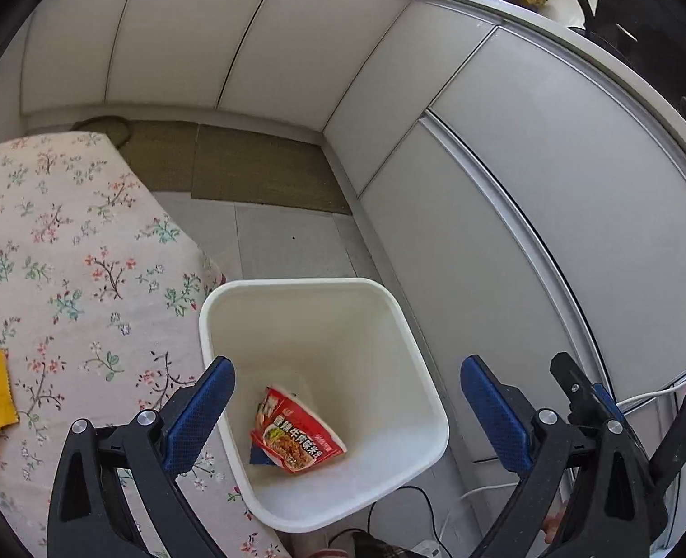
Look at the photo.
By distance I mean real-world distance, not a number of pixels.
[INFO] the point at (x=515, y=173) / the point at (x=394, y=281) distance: 394 millimetres
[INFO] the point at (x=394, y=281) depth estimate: 691 millimetres
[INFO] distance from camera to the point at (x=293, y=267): 637 millimetres
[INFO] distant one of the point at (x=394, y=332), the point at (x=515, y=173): the point at (x=515, y=173)
